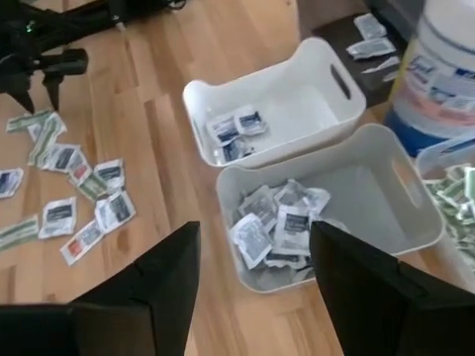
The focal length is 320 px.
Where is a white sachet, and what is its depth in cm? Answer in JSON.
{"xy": [248, 235], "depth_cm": 35.1}
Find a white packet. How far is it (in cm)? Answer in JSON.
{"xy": [59, 209], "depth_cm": 45.7}
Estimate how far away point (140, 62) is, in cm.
56.7
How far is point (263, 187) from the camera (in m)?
0.393
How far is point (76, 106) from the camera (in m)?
0.547
